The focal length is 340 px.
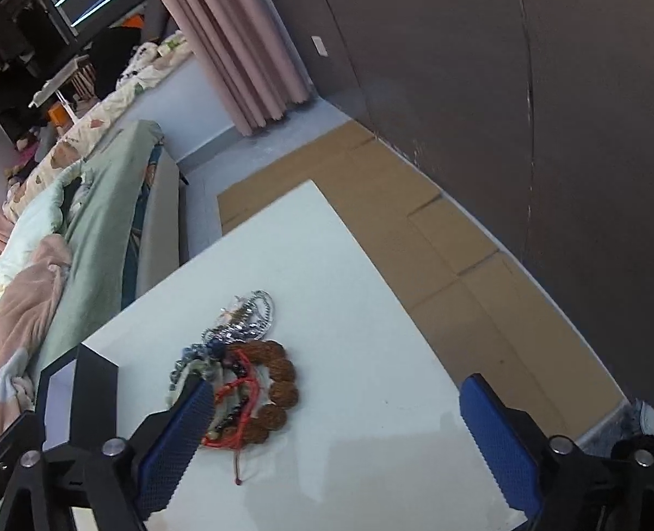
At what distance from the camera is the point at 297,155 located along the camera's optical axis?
1.36 meters

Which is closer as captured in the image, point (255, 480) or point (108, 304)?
point (255, 480)

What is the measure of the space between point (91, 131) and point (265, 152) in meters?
0.99

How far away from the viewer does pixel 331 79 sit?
1.32 meters

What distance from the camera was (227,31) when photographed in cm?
120.4

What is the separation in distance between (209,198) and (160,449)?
4.942ft

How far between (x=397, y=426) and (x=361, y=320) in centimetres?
8.2

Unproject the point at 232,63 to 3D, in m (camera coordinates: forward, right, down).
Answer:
(1.319, -0.445, -0.951)

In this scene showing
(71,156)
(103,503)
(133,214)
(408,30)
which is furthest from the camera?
(71,156)

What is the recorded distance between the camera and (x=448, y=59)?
1.725ft

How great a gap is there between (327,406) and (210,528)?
135 millimetres

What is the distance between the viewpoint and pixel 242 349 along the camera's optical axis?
0.25 meters

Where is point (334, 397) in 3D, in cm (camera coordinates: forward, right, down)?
(21.2, 0.5, 8.8)

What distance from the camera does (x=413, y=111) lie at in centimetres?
80.6

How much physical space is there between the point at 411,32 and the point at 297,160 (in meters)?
0.82

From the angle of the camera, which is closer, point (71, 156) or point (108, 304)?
point (108, 304)

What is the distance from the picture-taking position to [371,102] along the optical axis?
1.06 meters

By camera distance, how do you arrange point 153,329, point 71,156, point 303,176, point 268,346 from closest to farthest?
1. point 268,346
2. point 153,329
3. point 303,176
4. point 71,156

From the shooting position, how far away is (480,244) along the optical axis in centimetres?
76.0

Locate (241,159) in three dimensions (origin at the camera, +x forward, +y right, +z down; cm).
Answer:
(156.3, -42.1, -52.7)

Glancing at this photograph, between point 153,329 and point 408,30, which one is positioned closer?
point 153,329

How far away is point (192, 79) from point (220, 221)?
2.754ft

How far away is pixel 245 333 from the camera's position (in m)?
0.27
